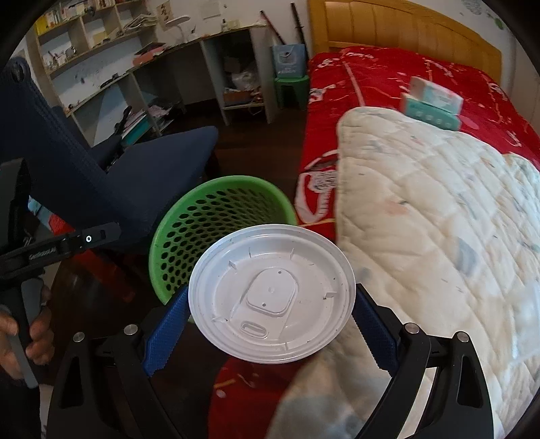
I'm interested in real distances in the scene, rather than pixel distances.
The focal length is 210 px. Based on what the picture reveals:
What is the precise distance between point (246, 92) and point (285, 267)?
59.75 inches

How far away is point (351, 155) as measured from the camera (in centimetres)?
29.0

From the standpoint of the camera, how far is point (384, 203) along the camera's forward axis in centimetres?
19.9

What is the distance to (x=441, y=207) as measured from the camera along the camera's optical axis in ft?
0.574

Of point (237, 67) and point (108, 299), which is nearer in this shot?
point (108, 299)

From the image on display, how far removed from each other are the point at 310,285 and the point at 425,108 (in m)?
0.503

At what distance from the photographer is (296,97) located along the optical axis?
1.358 m

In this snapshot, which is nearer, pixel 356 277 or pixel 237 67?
pixel 356 277

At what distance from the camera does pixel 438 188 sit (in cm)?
19.3

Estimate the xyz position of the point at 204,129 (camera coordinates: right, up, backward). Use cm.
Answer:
(-20.4, 31.5, -57.8)

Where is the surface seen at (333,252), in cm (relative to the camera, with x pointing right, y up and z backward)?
(3.8, -1.3, -11.9)

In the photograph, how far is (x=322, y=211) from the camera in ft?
0.975

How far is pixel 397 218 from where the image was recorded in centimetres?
18.2

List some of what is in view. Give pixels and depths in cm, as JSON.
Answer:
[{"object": "white plastic cup lid", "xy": [272, 294], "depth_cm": 11.3}, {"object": "basket", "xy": [216, 192], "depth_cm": 40.1}, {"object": "white quilt", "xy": [439, 220], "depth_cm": 16.8}]

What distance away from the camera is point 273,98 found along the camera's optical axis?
134.9 cm

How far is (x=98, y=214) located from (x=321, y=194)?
0.407m

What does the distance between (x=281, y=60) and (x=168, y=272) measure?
5.179 ft

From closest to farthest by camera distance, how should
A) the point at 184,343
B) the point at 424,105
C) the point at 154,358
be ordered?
1. the point at 154,358
2. the point at 424,105
3. the point at 184,343
